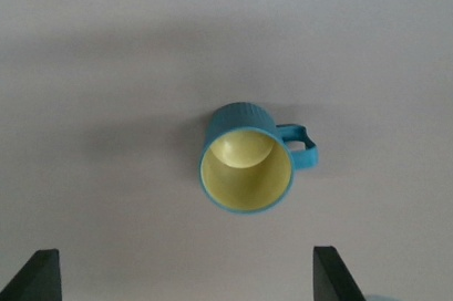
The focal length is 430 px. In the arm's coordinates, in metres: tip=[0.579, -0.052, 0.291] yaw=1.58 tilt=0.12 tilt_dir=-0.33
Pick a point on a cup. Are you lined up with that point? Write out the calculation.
Cup: pixel (248, 163)
Spot straight below the gripper: (213, 92)
Offset right in the image ≈ 0.037 m
Offset up in the image ≈ -0.078 m
Image right, in the arm's axes = (cos(yaw), sin(yaw)) = (cos(1.58), sin(1.58)) = (-0.009, 1.000)
Image up, in the arm's axes = (-sin(yaw), cos(yaw)) = (-1.000, -0.009)
Move = offset right × image right + offset up × image up = 0.037 × (-0.009, 1.000) + (-0.078) × (-1.000, -0.009) = (0.078, 0.038) m
Target = tip + move = (0.579, -0.052) + (0.078, 0.038) = (0.657, -0.014) m
Length of the move = √(0.078² + 0.038²) = 0.087 m
Lined up (within 0.02 m)? 0.087 ≥ 0.02, so no
